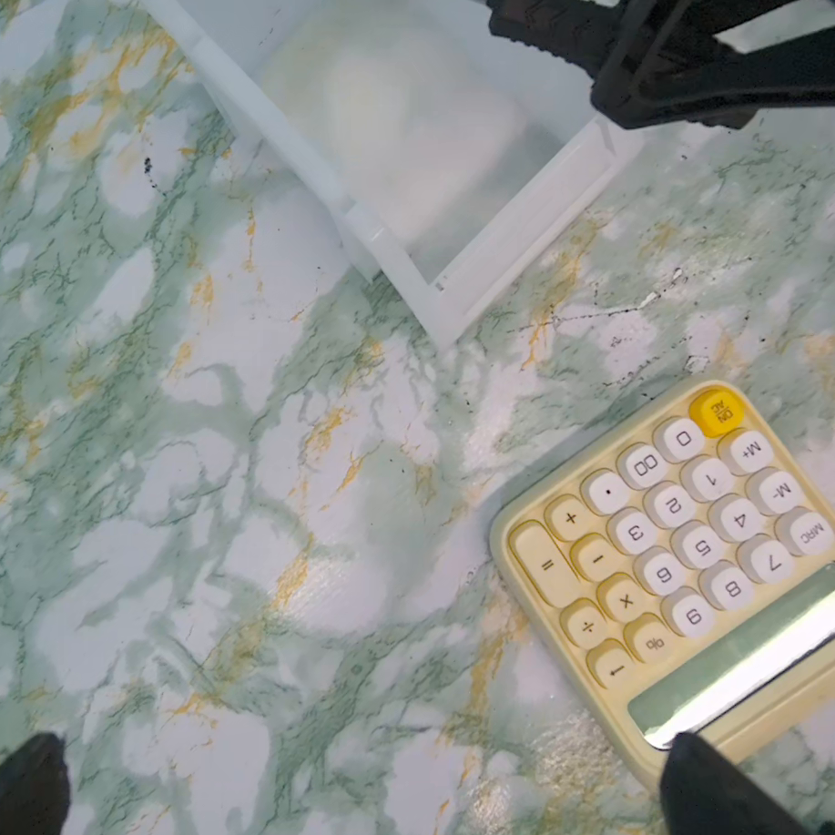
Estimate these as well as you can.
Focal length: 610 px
To get the calculator out of the picture by the longest sideways route, do I slide it left or right? Left
To bring the calculator to the middle of the view, should the image content be dragged left or right? Left
